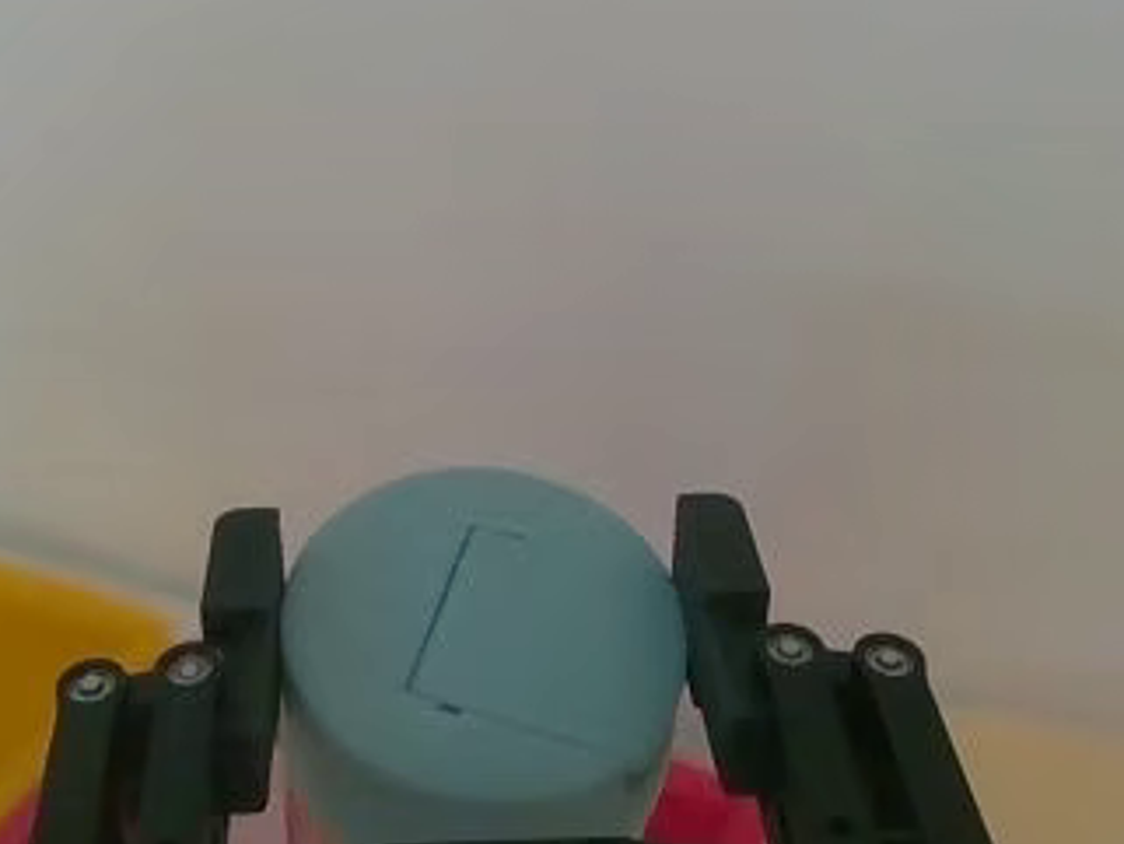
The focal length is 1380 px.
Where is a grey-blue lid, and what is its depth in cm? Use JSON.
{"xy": [484, 632], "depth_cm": 16.1}
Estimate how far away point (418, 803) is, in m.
0.148
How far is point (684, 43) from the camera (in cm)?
38.3
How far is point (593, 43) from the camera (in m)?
0.395
